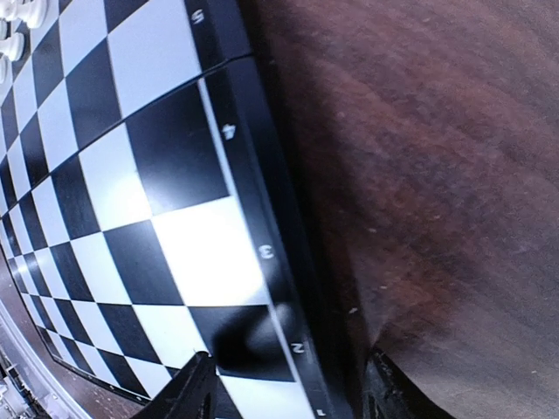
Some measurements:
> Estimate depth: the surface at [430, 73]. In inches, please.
2.5 inches
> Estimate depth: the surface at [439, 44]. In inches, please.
2.4 inches
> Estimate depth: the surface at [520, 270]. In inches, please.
2.6 inches
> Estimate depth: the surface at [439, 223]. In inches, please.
2.9 inches
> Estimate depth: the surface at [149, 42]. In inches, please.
2.8 inches
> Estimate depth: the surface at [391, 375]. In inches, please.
2.8 inches
